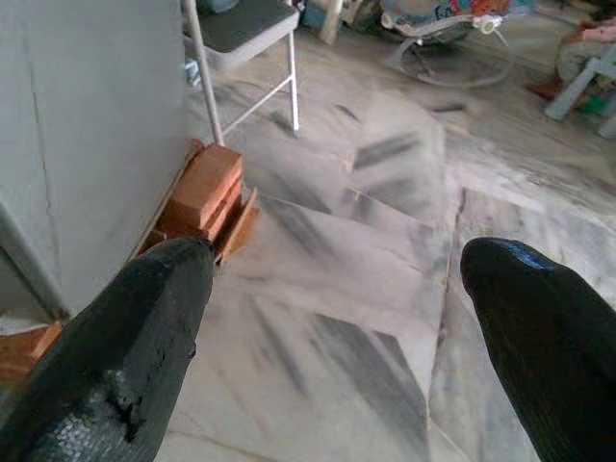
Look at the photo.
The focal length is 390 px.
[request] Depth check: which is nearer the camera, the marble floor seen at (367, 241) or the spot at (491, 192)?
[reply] The marble floor seen at (367, 241)
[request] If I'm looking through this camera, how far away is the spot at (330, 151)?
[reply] 128.5 centimeters
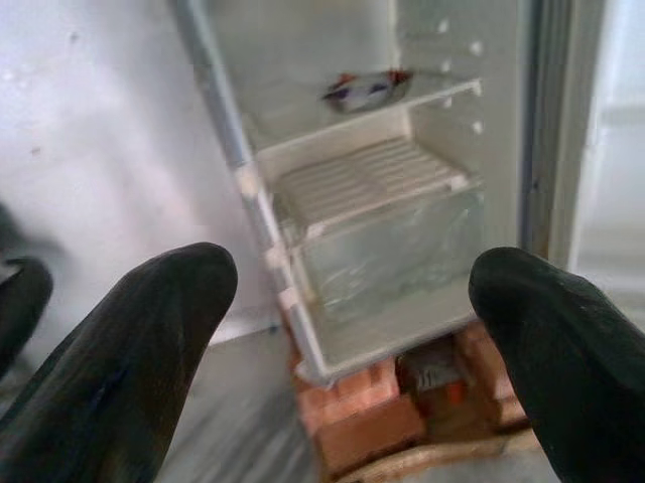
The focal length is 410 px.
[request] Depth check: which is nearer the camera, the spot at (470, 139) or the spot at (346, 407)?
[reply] The spot at (470, 139)
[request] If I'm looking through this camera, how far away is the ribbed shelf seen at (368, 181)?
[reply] 74.8 centimeters
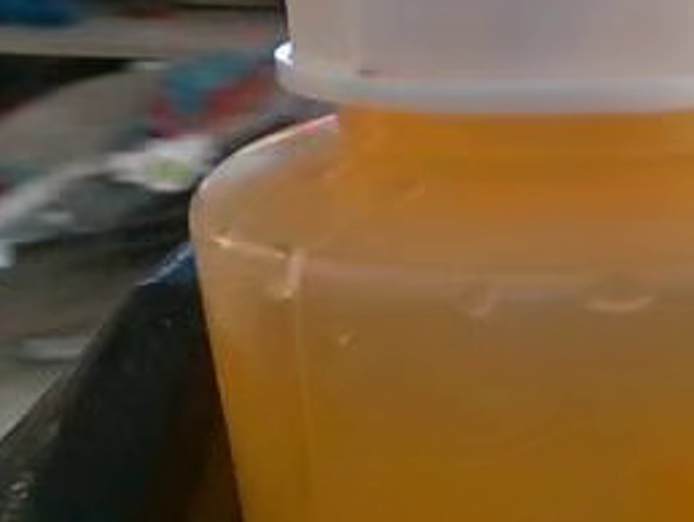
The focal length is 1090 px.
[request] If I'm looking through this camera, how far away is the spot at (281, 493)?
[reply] 6.4 centimeters
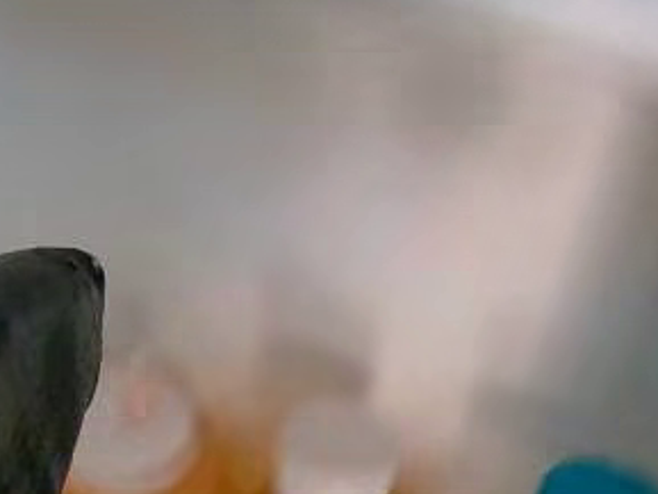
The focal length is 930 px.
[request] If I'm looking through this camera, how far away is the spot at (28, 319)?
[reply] 7.8 centimeters
